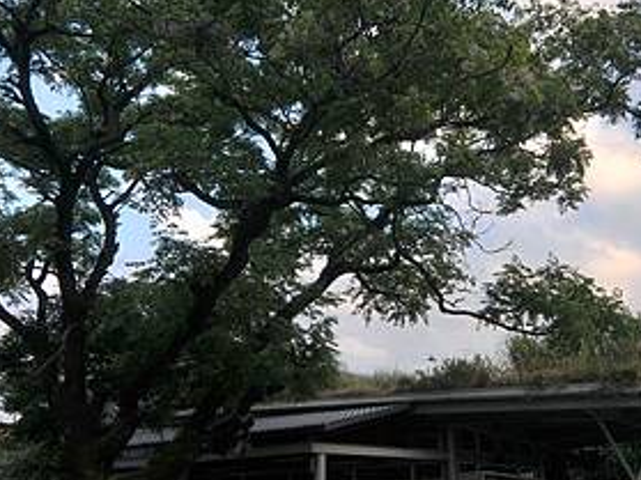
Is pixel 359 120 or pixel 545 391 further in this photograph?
pixel 545 391

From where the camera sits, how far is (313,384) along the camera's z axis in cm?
1824

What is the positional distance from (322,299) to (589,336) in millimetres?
5295

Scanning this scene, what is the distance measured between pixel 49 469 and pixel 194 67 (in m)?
11.9

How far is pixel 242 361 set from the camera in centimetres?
1643

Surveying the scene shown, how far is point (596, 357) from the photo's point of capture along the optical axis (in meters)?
15.9

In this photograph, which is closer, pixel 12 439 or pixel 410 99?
pixel 410 99

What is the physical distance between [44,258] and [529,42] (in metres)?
10.6

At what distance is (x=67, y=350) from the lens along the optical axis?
56.4 feet

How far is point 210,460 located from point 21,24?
9.95 metres

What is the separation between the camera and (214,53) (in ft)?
40.1

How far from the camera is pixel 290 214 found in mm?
17255

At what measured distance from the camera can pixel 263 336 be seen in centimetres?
1679

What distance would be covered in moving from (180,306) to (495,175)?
20.9 ft

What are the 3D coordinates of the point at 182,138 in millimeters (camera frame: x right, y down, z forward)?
(-2197, -1620, 14306)

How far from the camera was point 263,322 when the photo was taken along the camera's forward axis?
1686cm

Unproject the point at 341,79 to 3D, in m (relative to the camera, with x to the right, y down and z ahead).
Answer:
(0.28, -2.13, 11.76)

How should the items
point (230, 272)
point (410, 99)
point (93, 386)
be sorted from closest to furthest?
point (410, 99), point (230, 272), point (93, 386)

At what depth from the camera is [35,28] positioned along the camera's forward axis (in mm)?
15108

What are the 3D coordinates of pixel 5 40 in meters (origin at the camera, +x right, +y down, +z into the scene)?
(-5.32, -3.39, 15.23)

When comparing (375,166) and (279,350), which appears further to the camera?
(279,350)

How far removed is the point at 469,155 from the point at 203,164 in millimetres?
4294

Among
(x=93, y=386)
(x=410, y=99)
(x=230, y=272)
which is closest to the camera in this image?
(x=410, y=99)
